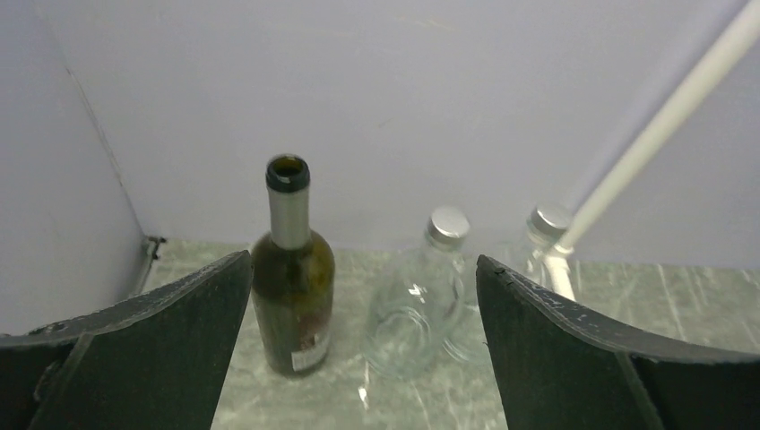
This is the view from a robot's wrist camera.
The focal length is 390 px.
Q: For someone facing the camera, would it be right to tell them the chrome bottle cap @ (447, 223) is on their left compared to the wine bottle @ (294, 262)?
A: yes
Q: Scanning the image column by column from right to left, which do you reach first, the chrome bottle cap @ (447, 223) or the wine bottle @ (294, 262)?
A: the chrome bottle cap
